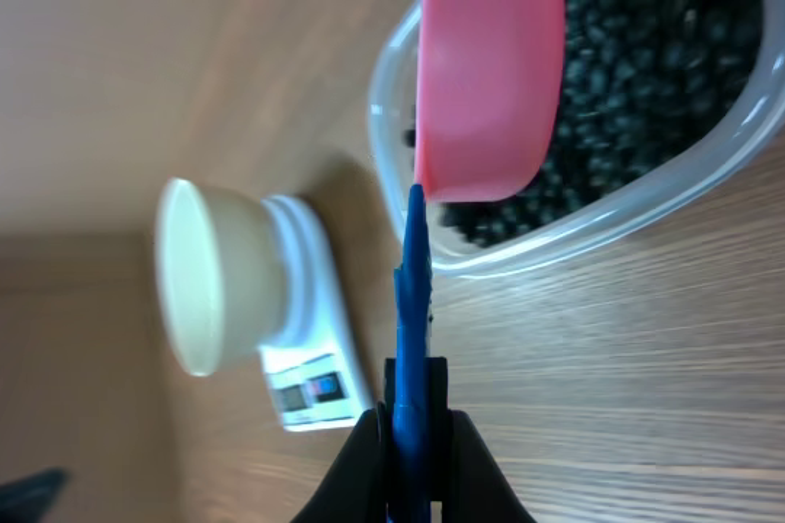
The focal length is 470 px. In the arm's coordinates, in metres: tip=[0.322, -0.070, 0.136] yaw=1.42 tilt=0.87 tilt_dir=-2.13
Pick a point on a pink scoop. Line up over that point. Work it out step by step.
Pink scoop: at (492, 41)
Where the gripper would land: (686, 317)
Offset right in the picture ≈ -0.008 m
Offset up in the picture ≈ 0.085 m
Picture right, in the arm's axes = (cos(yaw), sin(yaw)) = (cos(1.42), sin(1.42)) = (0.150, 0.989)
Picture up, in the arm's axes = (-sin(yaw), cos(yaw)) = (-0.989, 0.150)
Move = offset right × picture right + offset up × picture up = -0.008 × (0.150, 0.989) + 0.085 × (-0.989, 0.150) = (-0.085, 0.005) m
New position = tip + move = (0.322, -0.070) + (-0.085, 0.005) = (0.237, -0.065) m
Length of the move = √((-0.085)² + 0.005²) = 0.085 m
Already lined up (within 0.02 m)? 0.085 ≥ 0.02, so no
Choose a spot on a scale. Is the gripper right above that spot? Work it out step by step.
Scale: at (321, 398)
Where the gripper would land: (686, 317)
Offset right in the picture ≈ -0.281 m
Offset up in the picture ≈ -0.123 m
Picture right, in the arm's axes = (cos(yaw), sin(yaw)) = (cos(1.42), sin(1.42)) = (0.150, 0.989)
Picture up, in the arm's axes = (-sin(yaw), cos(yaw)) = (-0.989, 0.150)
Move = offset right × picture right + offset up × picture up = -0.281 × (0.150, 0.989) + (-0.123) × (-0.989, 0.150) = (0.079, -0.296) m
New position = tip + move = (0.322, -0.070) + (0.079, -0.296) = (0.401, -0.366) m
Length of the move = √(0.079² + (-0.296)²) = 0.306 m
Lined up (within 0.02 m)? 0.306 ≥ 0.02, so no
